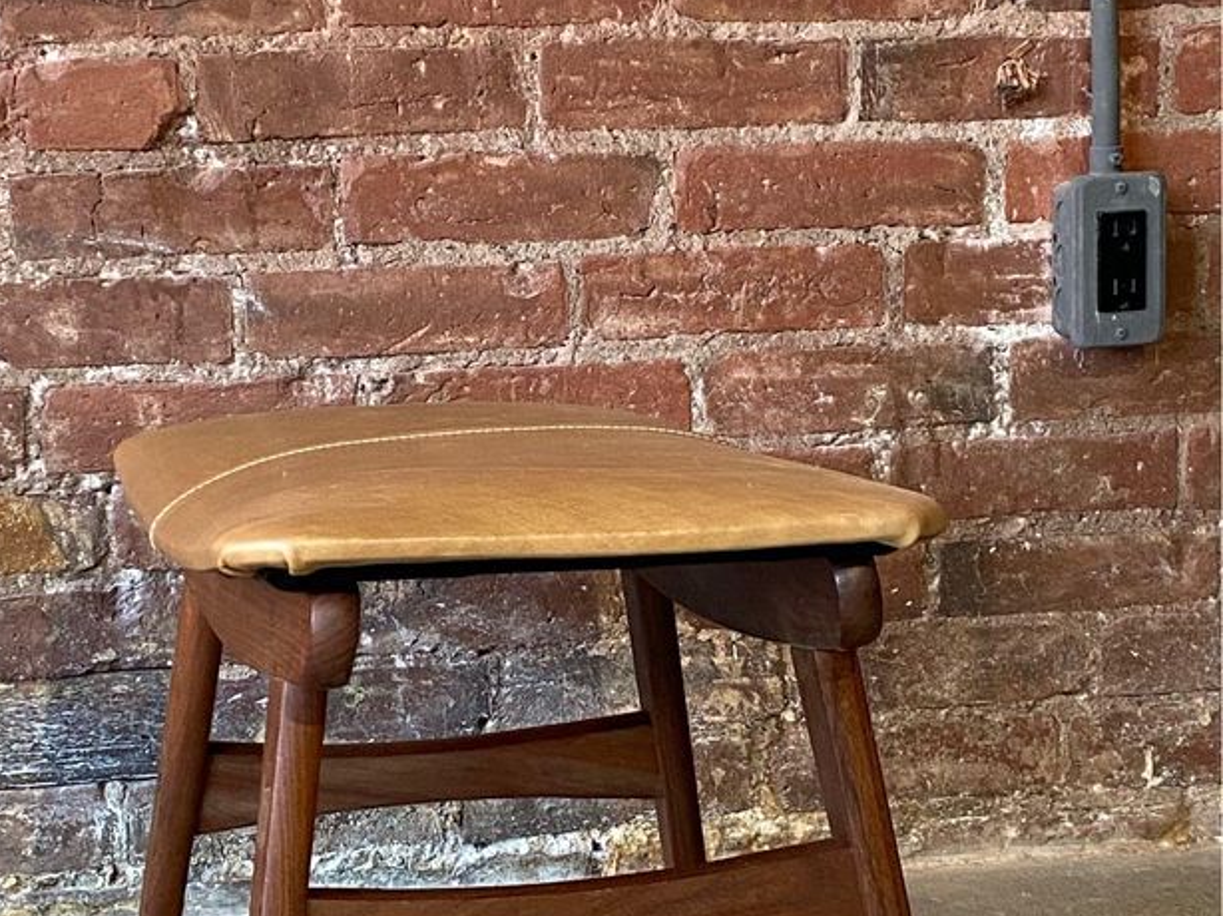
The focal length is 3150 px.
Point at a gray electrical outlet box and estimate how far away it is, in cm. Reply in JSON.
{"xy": [1110, 259], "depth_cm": 207.7}
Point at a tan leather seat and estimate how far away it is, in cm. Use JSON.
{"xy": [487, 492], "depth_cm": 152.3}
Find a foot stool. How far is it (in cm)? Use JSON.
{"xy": [512, 516], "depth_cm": 149.0}
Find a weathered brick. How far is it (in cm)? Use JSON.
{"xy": [66, 325], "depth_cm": 199.2}
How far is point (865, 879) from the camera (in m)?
1.62
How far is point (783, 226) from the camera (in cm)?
205.2
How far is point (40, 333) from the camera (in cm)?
199.1
